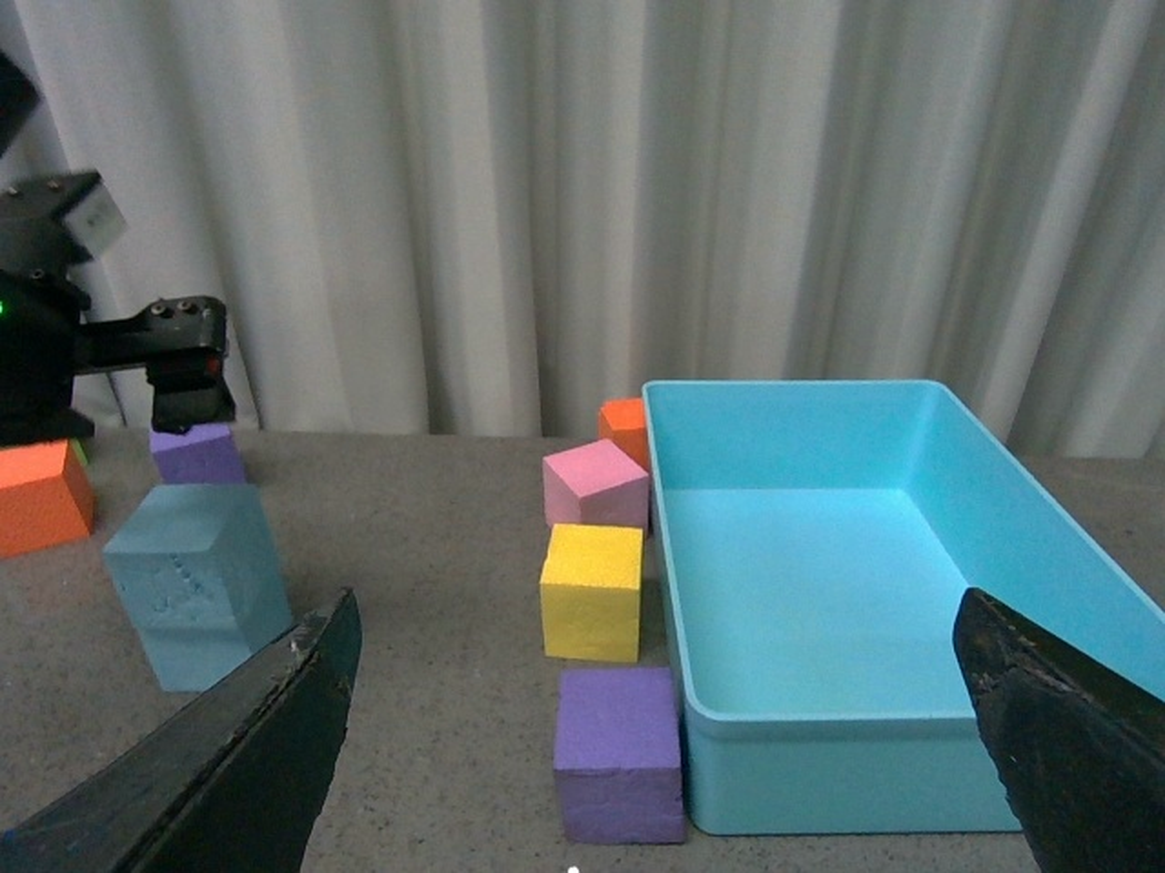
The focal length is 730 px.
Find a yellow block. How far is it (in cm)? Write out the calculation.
Location: (592, 571)
Edges: (588, 658), (592, 526)
Size in pixels = sqrt((592 - 588)**2 + (658 - 526)**2) = 132 px
Actual size ~ 8.3 cm
Distance = focal length * actual size / size in pixels = 730 * 8.3 / 132 = 45.9 cm
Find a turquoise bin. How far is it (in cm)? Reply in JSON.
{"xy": [830, 513], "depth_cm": 59.5}
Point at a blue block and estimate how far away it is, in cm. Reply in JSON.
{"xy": [192, 562], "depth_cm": 38.5}
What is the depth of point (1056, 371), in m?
0.69
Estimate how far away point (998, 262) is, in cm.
65.5
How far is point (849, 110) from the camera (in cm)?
59.7
